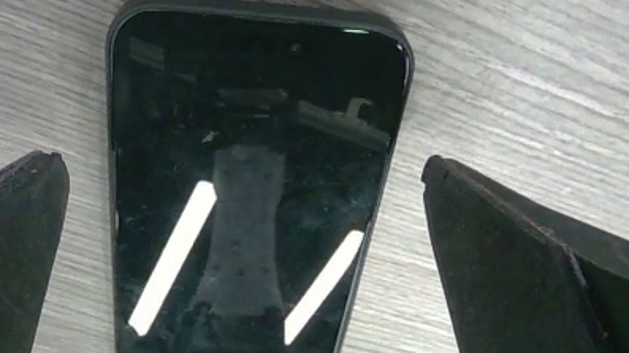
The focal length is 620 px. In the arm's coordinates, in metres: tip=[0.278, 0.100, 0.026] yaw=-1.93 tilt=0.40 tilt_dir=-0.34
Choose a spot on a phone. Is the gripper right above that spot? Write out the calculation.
Phone: pixel (254, 111)
Spot straight below the gripper: (244, 151)
Offset right in the picture ≈ 0.002 m
Offset up in the picture ≈ 0.011 m
Picture right, in the arm's axes = (cos(yaw), sin(yaw)) = (cos(-1.93), sin(-1.93)) = (-0.352, -0.936)
Picture up, in the arm's axes = (-sin(yaw), cos(yaw)) = (0.936, -0.352)
Move = offset right × picture right + offset up × picture up = 0.002 × (-0.352, -0.936) + 0.011 × (0.936, -0.352) = (0.010, -0.006) m
Target = tip + move = (0.278, 0.100) + (0.010, -0.006) = (0.288, 0.094) m
Distance to move = √(0.010² + (-0.006)²) = 0.012 m
Lined up (within 0.02 m)? 0.012 < 0.02, so yes
